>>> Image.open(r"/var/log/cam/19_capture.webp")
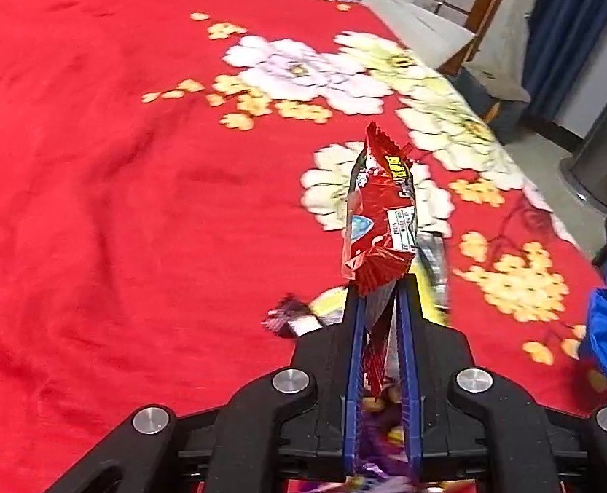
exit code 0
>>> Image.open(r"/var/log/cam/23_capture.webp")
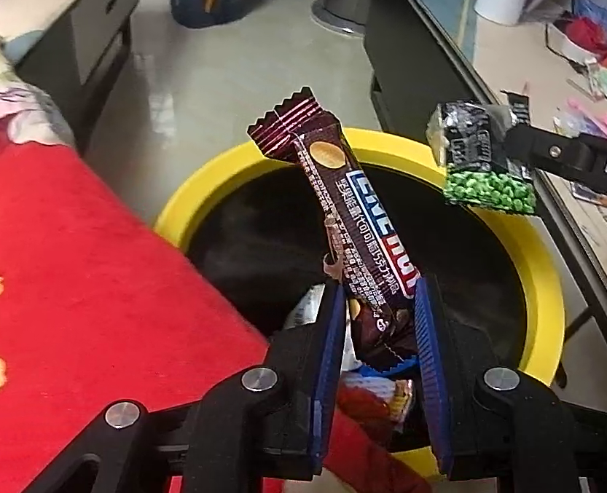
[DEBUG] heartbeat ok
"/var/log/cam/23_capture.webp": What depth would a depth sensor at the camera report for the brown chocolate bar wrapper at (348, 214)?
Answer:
11.8 centimetres
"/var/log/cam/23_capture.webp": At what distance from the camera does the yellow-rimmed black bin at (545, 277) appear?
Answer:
27.7 centimetres
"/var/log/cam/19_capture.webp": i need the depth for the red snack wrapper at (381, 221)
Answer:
10.2 centimetres
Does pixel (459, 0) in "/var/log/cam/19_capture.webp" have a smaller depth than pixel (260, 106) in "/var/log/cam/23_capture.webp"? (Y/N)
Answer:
N
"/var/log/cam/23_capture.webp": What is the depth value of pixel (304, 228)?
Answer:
40.0 centimetres
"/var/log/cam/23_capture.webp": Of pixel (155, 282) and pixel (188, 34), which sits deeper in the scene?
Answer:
pixel (188, 34)
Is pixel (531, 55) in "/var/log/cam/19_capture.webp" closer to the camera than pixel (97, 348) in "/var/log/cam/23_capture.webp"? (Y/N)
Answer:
N
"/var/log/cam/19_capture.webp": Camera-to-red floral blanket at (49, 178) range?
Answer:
23.4 centimetres
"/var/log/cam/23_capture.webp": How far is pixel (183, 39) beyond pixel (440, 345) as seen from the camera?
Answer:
137.4 centimetres
